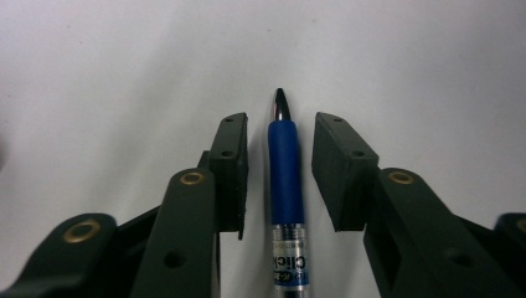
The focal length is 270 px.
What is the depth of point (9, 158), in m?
0.108
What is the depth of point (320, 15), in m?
0.131
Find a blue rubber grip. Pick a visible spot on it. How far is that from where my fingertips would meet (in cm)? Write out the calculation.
Where the fingertips would meet: at (274, 137), depth ~ 10.8 cm
Blue rubber grip: at (285, 181), depth ~ 9.7 cm
Ahead = object depth - fingertip depth = 9.7 - 10.8 = -1.1 cm
Right of the fingertips ~ 0.3 cm
Down from the fingertips ~ 1.6 cm
Straight-line distance = sqrt(ahead**2 + right**2 + down**2) = sqrt((-1.1)**2 + 0.3**2 + 1.6**2) = 2.0 cm
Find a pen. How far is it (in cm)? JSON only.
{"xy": [289, 243], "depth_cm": 8.9}
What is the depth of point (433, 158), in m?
0.109
